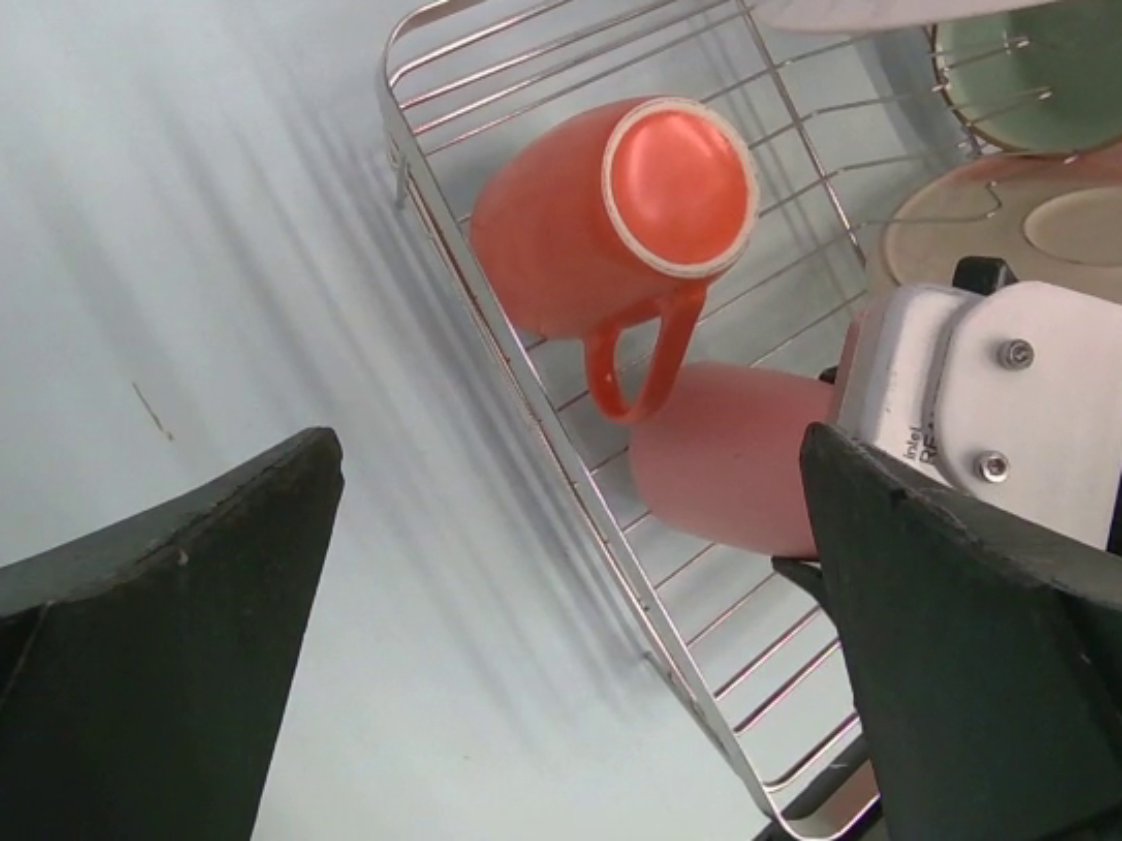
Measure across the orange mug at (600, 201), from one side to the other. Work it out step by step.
Physical span ≈ 8.3 cm
Edge pixels: (538, 139), (703, 304)
Span in the image = √((703 − 538)² + (304 − 139)²) = 233 px
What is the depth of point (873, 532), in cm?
11.4
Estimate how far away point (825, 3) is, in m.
0.310
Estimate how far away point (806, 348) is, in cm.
41.9
